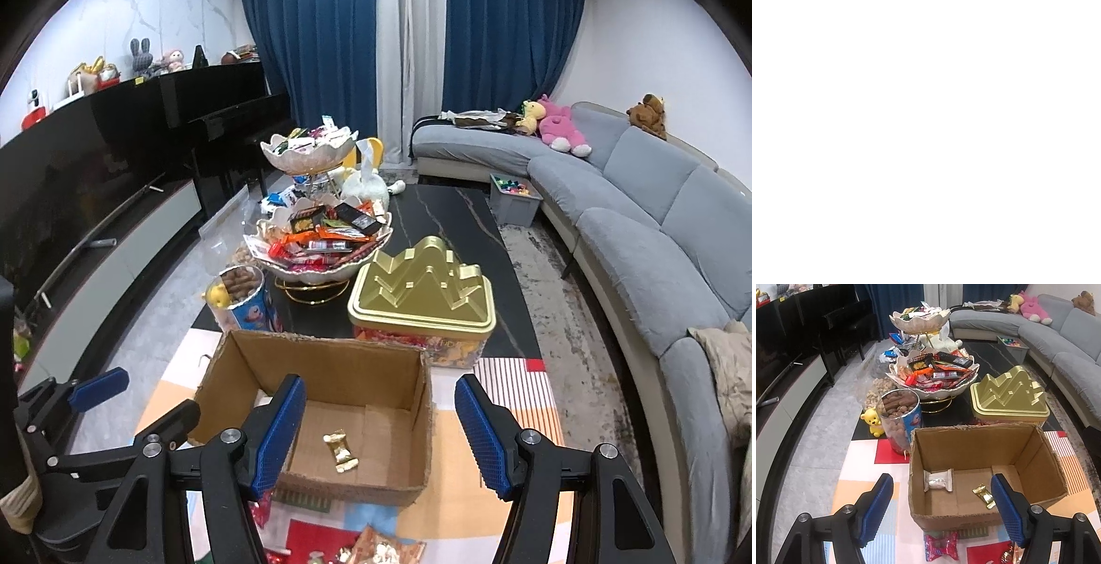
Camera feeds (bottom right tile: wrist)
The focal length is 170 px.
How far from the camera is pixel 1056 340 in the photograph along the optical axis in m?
1.071

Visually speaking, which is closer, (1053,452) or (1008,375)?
(1053,452)

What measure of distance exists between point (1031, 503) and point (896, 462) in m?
0.332

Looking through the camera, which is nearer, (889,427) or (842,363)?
(889,427)

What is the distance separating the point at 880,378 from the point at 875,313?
220.0 cm

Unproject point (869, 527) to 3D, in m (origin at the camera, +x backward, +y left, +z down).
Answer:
(-0.070, 0.031, 0.051)

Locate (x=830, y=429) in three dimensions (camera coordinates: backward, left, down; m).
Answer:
(-1.101, 0.730, 0.035)

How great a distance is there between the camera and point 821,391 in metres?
1.460

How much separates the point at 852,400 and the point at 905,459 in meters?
1.107

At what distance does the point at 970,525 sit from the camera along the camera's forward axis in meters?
0.232

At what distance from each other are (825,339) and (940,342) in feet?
4.282

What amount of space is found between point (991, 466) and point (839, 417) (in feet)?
3.891

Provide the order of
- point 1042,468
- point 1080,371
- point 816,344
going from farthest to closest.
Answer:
point 816,344 → point 1080,371 → point 1042,468

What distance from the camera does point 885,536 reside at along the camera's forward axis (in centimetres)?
28.8

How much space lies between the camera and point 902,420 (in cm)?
32.9

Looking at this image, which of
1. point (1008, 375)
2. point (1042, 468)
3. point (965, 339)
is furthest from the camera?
point (965, 339)

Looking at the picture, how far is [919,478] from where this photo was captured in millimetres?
283

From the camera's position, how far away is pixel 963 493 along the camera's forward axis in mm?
334

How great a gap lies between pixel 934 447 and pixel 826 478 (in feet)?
2.839

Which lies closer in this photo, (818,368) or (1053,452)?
(1053,452)

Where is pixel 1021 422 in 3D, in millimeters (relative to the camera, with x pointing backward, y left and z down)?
(-368, -226, -7)

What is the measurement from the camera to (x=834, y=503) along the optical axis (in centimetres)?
34.1

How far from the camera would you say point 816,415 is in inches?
48.78
